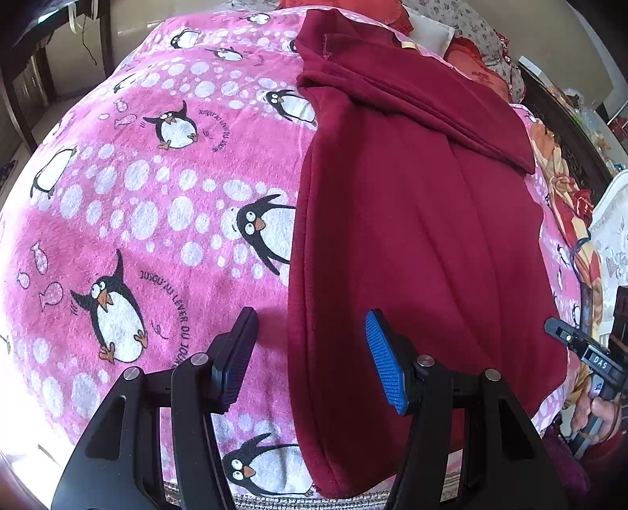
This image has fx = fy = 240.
What's the z-distance of the sleeve at pixel <443, 105> from the camera? about 8.8 inches
camera distance: the blanket at pixel <130, 204> less than the garment at pixel <412, 235>? yep
Let me know the depth of pixel <115, 289>. about 3.9 inches
What depth does the camera see pixel <296, 76> at? about 7.8 inches
please estimate depth for pixel <338, 284> about 5.2 inches
Work out whether pixel <442, 86> or pixel <386, 444> is the more distant one. pixel <442, 86>
I'm trying to figure out how much farther back pixel <404, 138> is than pixel <124, 283>. Any idea? about 4.2 inches
Q: distance between the blanket at pixel <130, 204> and pixel <442, 86>? about 14.3 inches
